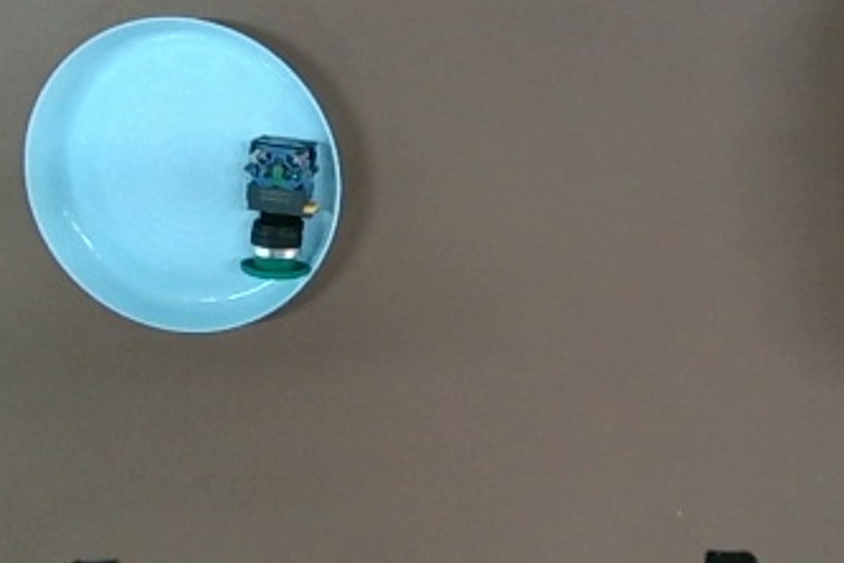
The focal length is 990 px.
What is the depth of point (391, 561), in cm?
63.3
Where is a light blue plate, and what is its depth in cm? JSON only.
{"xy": [145, 120], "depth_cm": 57.4}
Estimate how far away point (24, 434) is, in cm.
62.9
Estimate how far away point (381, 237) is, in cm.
58.4
